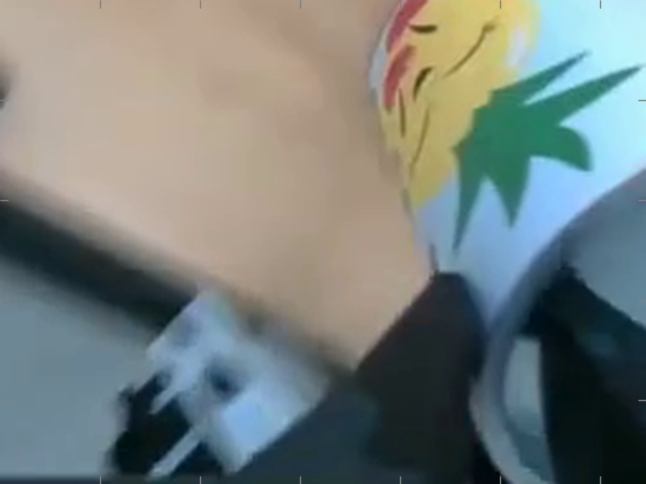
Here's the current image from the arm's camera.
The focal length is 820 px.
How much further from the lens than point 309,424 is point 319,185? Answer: 10.5 centimetres.
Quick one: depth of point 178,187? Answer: 17.0 centimetres.
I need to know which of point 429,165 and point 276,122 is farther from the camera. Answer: Point 276,122.
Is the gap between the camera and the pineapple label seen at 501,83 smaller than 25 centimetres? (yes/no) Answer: Yes.
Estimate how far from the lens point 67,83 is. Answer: 15.5 centimetres.
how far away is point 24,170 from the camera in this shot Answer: 16.4 centimetres.
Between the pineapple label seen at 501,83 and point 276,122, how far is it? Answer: 6.5 centimetres.
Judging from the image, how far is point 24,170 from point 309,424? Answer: 11.4 centimetres.
